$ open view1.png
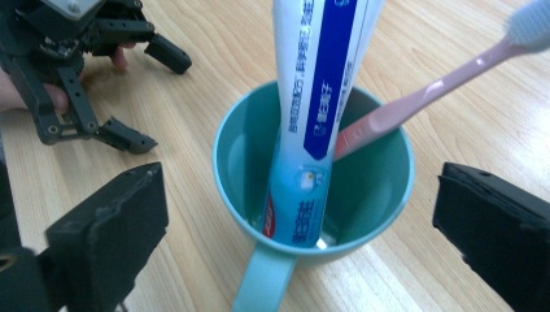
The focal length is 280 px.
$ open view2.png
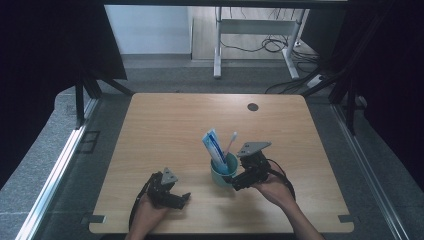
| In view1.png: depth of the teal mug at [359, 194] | 16.6 centimetres |
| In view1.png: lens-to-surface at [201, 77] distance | 28.2 centimetres |
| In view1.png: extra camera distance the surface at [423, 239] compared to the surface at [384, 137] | 6.3 centimetres |
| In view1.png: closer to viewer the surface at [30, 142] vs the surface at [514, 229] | the surface at [514, 229] |
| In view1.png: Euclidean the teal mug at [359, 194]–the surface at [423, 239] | 7.7 centimetres |
